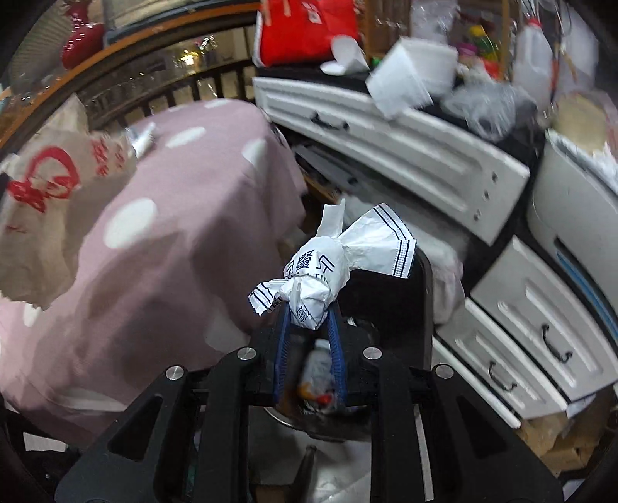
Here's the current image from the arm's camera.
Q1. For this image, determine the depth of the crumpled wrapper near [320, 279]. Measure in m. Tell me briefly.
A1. It's about 0.116 meters away.

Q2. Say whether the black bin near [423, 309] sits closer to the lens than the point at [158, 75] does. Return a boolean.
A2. True

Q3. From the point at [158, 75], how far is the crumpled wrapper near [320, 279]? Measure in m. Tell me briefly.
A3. Roughly 1.388 meters in a straight line.

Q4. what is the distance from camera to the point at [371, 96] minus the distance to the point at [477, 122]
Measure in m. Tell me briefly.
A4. I'd say 0.148 meters.

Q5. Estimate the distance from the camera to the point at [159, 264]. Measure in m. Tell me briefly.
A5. Maybe 0.144 meters.

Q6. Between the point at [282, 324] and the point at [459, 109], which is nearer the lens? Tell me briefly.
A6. Going with the point at [282, 324].

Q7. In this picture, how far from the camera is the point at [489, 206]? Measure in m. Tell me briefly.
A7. 0.271 meters, roughly.

